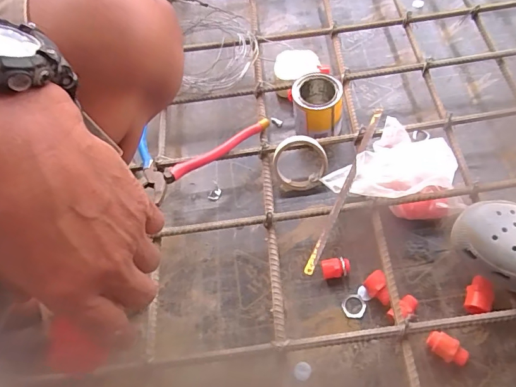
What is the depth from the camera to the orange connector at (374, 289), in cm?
58.0
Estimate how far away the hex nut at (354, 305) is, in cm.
58.2
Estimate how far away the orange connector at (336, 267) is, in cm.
60.8
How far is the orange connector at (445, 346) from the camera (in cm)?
54.0
